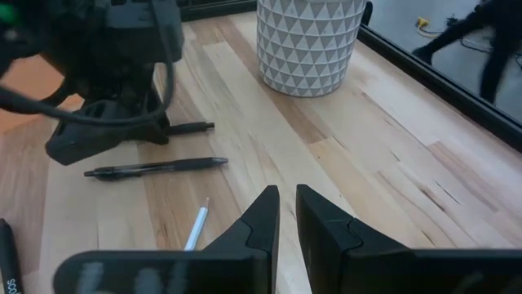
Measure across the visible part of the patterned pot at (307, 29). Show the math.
Actual size: about 12.2 cm
Opposite edges: (257, 48), (352, 48)
Apparent size = 352 - 257 = 95 px
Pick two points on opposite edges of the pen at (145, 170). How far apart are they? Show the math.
Actual size: about 14.2 cm
Opposite edges: (85, 176), (227, 162)
Apparent size = sqrt((227 - 85)^2 + (176 - 162)^2) = 143 px
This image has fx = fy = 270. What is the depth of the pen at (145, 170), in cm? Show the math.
Distance = focal length * actual size / apparent size = 270 * 14.2 / 143 = 26.8 cm
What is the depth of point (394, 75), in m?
0.41
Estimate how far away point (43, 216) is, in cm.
23.8
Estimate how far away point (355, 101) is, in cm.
36.4
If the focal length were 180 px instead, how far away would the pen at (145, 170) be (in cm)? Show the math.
Distance = focal length * actual size / apparent size = 180 * 14.2 / 143 = 17.9 cm
